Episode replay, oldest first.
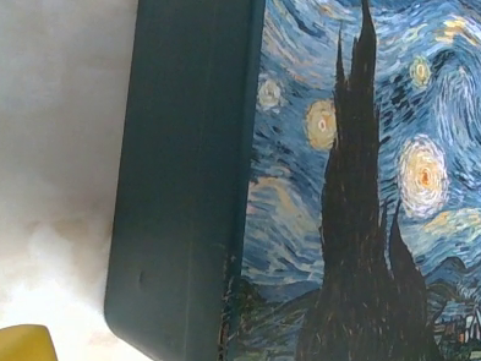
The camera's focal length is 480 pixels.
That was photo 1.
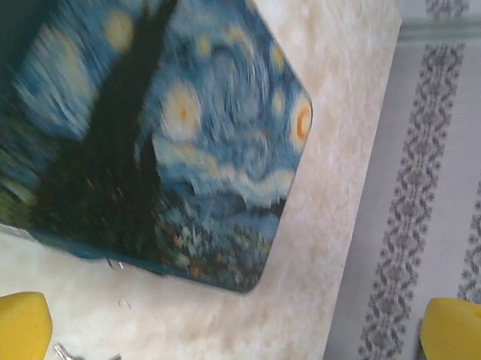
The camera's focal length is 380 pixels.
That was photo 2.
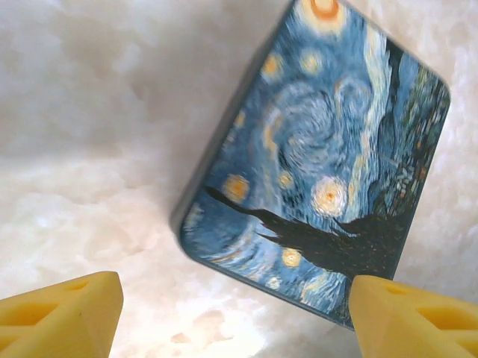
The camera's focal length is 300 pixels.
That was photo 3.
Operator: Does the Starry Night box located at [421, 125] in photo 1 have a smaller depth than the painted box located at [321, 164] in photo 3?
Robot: Yes
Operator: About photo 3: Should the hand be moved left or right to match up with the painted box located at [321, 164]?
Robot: right
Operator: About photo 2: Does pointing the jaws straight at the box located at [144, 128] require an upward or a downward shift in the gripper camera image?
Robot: up
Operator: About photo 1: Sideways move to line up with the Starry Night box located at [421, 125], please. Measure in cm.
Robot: right: 3.5
